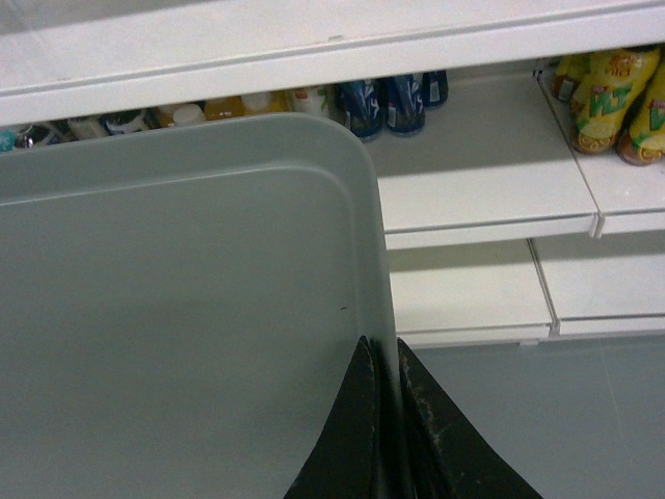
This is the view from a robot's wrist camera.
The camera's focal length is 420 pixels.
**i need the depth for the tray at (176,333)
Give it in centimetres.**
11.6

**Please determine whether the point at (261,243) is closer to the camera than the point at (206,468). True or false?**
false

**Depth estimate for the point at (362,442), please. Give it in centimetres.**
6.7

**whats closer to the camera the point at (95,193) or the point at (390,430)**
point at (390,430)

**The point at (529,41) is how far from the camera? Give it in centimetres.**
36.8

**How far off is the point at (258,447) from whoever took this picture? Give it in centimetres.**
9.8

